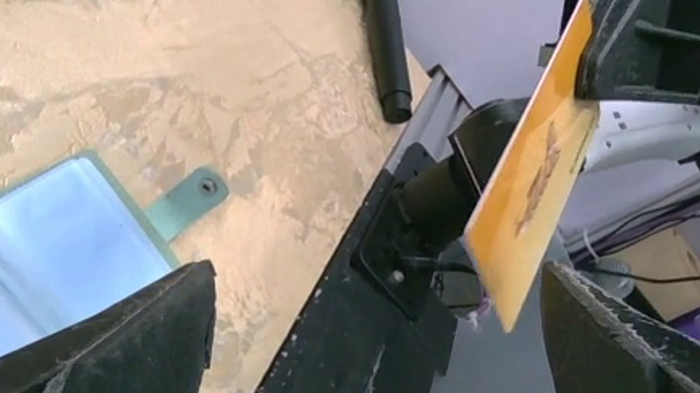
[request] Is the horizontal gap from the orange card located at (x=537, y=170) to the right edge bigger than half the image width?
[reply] No.
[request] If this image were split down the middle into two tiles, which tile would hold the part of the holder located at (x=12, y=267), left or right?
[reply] Left.
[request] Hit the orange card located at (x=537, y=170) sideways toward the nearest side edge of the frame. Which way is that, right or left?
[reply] Right.
